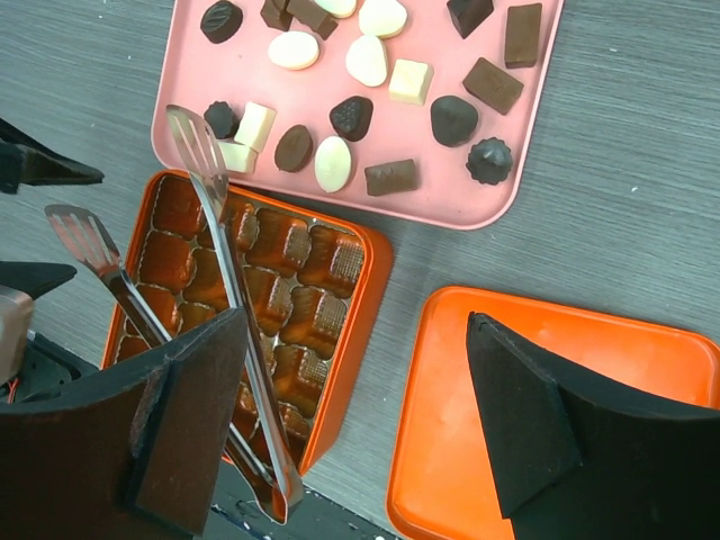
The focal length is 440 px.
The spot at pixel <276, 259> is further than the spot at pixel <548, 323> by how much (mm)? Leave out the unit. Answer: 54
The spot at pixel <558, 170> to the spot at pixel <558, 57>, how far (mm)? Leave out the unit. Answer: 75
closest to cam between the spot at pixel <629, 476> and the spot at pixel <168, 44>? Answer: spot at pixel <629, 476>
